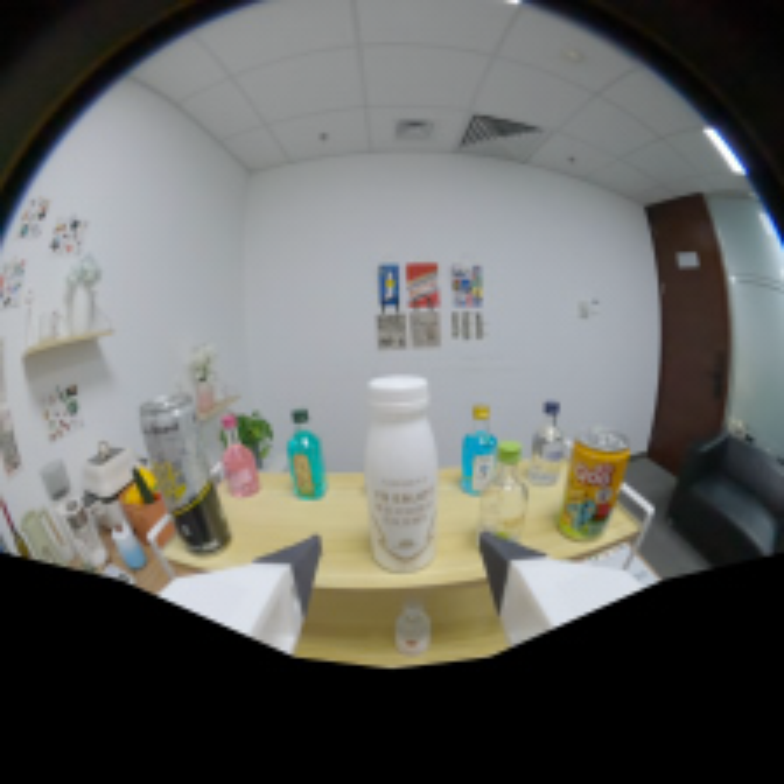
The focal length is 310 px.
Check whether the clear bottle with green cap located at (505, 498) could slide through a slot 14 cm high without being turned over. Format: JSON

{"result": true}

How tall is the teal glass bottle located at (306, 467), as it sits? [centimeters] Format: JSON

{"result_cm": 9.5}

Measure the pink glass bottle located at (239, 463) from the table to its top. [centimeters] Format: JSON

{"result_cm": 9.0}

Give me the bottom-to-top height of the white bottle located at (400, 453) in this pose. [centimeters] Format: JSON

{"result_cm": 14.8}

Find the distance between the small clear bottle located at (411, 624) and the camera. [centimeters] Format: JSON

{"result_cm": 24.8}

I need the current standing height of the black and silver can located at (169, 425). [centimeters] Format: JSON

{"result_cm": 14.3}

